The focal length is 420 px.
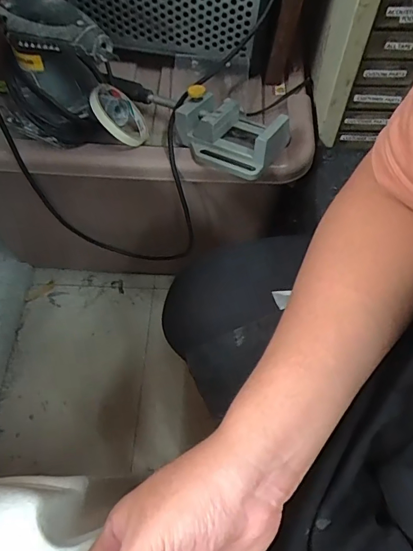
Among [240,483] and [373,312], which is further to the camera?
[373,312]

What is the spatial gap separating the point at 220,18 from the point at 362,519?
24.09 inches

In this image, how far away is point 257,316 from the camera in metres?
0.378

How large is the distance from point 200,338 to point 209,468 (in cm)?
15.7

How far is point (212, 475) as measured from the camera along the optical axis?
0.248 metres

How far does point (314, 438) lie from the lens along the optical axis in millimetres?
281

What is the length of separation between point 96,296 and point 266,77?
0.537m

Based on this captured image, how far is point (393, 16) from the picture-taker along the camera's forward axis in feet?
1.495

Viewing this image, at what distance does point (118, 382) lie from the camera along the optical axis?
2.662 feet

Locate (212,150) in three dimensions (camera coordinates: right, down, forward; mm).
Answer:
(8, -165, 558)

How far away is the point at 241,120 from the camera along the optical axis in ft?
1.938

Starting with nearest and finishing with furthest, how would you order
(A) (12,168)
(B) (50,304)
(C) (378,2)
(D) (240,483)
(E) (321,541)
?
1. (D) (240,483)
2. (E) (321,541)
3. (C) (378,2)
4. (A) (12,168)
5. (B) (50,304)

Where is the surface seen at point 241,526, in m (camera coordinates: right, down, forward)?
(0.021, 0.147, 0.248)

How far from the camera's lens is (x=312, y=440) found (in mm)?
280

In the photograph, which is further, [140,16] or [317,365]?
[140,16]

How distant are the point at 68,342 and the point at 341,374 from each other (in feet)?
2.196

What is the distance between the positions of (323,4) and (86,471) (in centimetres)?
81.4

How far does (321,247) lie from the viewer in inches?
13.56

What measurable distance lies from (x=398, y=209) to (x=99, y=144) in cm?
40.4

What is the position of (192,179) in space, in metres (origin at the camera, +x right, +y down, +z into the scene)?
(-0.019, -0.130, 0.574)

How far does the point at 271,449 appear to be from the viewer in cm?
26.3

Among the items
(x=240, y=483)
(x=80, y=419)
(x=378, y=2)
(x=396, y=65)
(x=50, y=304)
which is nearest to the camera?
(x=240, y=483)
